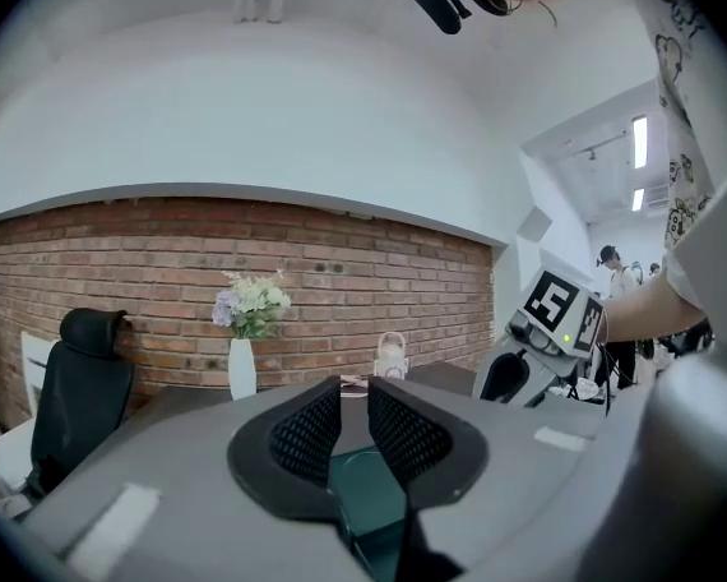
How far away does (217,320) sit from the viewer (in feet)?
1.356

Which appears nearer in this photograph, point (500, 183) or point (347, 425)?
point (347, 425)

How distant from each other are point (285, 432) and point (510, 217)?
145.2 centimetres

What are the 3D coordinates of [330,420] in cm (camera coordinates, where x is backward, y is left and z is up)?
(-10.3, 1.9, -7.8)

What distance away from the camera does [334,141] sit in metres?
0.597

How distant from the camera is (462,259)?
1.030 m

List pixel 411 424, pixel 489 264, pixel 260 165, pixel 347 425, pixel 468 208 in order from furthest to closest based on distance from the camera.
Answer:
pixel 489 264
pixel 468 208
pixel 260 165
pixel 347 425
pixel 411 424

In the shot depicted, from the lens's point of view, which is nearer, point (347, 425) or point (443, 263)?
point (347, 425)

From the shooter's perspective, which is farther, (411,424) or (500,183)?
(500,183)

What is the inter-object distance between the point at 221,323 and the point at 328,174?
564 millimetres

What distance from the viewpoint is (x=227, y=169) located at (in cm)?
45.3

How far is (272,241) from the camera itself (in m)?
0.634

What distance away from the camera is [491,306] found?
113.8cm

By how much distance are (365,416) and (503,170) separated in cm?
157.6

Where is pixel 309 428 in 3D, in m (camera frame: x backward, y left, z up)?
(-0.087, 0.028, -0.072)

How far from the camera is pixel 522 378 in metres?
0.195

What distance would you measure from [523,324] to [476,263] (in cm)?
105.8

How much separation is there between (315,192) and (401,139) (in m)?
0.507

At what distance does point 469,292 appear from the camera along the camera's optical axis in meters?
1.044

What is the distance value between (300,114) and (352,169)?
0.307 m

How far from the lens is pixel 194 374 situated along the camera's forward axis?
49.8cm

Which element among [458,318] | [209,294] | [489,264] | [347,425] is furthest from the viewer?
[489,264]

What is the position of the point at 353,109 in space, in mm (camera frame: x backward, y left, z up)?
(-635, 33, 777)
